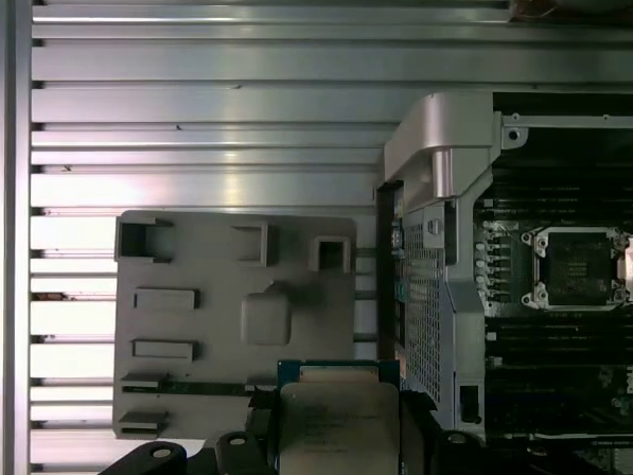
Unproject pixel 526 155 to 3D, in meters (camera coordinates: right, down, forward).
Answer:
(0.177, -0.069, 0.355)

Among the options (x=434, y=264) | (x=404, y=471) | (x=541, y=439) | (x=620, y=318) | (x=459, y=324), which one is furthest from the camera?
(x=620, y=318)

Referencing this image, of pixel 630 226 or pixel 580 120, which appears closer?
pixel 580 120

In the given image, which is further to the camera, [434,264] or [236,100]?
[236,100]

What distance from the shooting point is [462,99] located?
227 mm

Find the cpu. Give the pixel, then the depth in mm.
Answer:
(335, 424), 149 mm

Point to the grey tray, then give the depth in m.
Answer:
(204, 265), 0.382 m

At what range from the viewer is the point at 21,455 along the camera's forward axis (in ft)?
1.241

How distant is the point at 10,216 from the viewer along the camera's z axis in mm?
388

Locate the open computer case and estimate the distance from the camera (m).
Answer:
[441, 188], 0.234 m

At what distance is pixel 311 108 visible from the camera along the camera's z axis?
0.396 meters

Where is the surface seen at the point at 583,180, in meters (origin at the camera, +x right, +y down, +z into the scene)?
(0.241, -0.051, 0.378)

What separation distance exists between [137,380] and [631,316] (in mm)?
443

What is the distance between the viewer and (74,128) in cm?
39.3

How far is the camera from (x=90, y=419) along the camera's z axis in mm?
384

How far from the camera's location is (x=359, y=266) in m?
0.391

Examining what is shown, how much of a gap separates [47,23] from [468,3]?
399mm

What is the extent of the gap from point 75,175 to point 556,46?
0.472 m

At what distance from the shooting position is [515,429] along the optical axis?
0.310 m

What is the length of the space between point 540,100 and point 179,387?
0.353 metres
